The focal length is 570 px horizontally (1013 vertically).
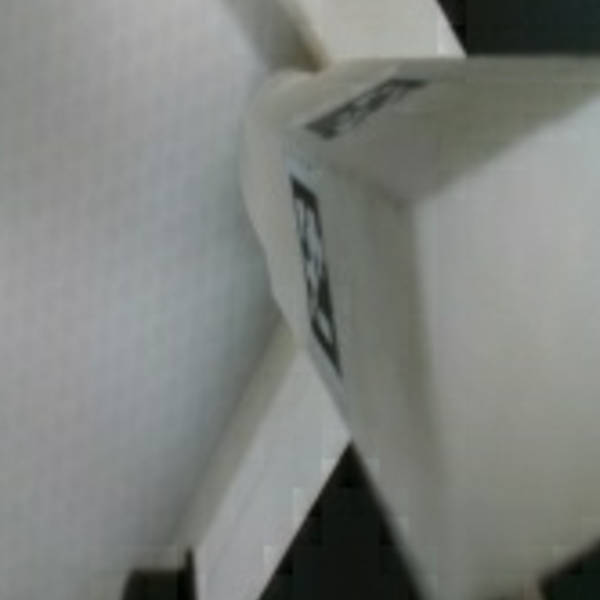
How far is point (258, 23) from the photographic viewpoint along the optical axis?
185mm

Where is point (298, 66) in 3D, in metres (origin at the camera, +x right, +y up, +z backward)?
(-0.001, 0.043, -0.188)

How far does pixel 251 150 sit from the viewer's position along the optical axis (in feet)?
0.54

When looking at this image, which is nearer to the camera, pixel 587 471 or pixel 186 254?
pixel 587 471

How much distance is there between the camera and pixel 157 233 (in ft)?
0.63

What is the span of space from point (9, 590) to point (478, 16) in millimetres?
205

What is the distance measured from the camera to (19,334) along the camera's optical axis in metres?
0.19

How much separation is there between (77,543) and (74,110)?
3.59 inches

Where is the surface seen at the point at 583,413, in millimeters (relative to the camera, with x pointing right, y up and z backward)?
(35, -8, -73)

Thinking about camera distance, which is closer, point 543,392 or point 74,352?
point 543,392

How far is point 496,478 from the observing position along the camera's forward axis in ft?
0.24

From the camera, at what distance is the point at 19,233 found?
0.615 ft

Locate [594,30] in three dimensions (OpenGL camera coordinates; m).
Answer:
(0.100, 0.052, -0.201)

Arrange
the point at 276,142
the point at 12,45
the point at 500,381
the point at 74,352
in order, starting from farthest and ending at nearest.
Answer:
the point at 74,352
the point at 12,45
the point at 276,142
the point at 500,381

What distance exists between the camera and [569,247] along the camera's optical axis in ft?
0.23

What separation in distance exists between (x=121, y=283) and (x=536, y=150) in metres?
0.16

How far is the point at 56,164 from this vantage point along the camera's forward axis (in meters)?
0.18

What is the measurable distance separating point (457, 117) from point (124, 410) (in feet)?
0.52

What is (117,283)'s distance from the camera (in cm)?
19.5

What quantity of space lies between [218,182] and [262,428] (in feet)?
0.16

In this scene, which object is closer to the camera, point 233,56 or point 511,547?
point 511,547

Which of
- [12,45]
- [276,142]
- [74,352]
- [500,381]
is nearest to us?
[500,381]

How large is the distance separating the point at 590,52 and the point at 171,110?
0.470ft
